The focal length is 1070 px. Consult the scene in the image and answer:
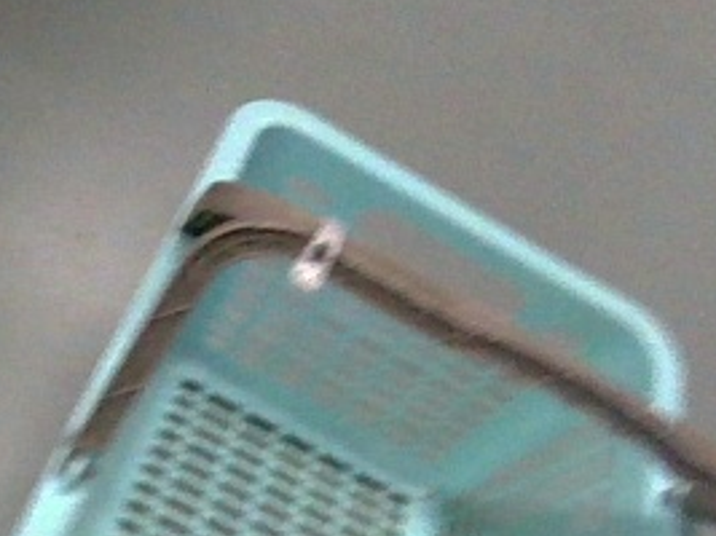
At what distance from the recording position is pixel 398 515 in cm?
68.7

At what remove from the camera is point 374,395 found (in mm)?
651

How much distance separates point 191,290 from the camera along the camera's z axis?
14.65 inches

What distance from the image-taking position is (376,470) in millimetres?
693

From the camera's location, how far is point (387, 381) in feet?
2.105

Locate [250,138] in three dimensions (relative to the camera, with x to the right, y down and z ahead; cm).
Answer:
(-5.6, -6.7, 55.9)

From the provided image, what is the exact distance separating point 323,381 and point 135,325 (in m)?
0.281

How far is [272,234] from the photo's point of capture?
1.205ft

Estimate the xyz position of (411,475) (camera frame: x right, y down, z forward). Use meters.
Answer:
(0.034, 0.134, 0.693)

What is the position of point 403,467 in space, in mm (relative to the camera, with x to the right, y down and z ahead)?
(28, 129, 692)

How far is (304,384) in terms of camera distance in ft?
2.163

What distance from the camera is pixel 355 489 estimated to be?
26.85 inches

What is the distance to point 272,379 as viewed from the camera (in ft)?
2.170
